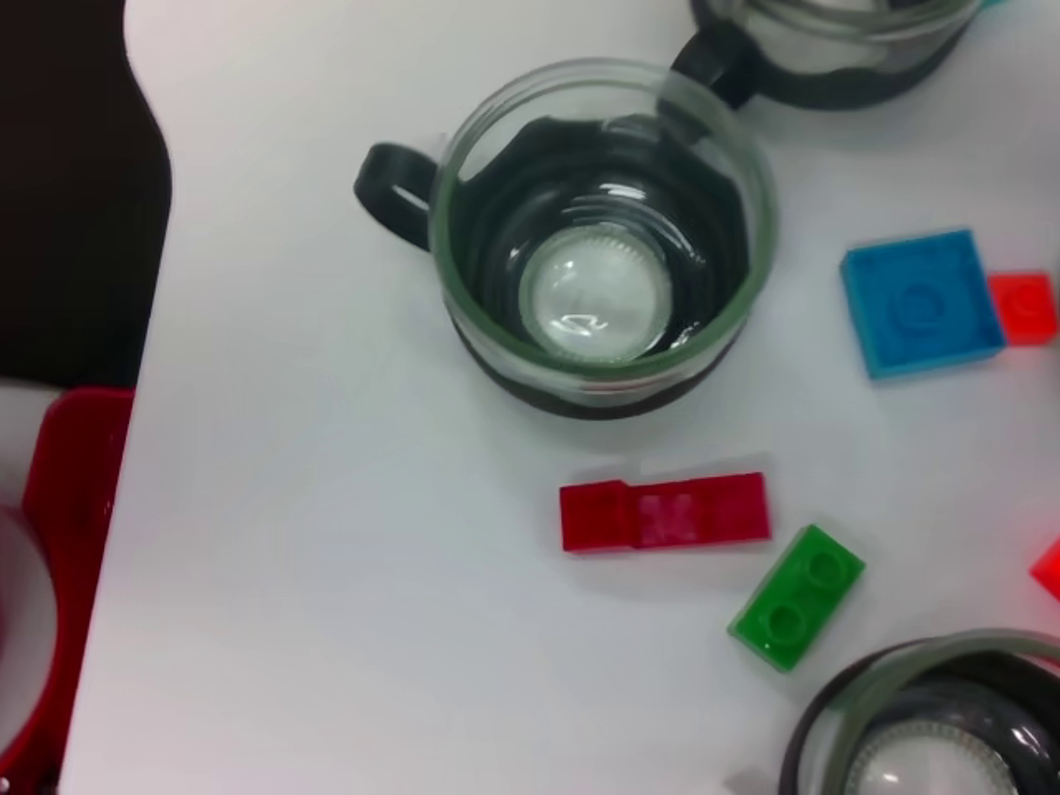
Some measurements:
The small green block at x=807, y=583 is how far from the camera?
9 inches.

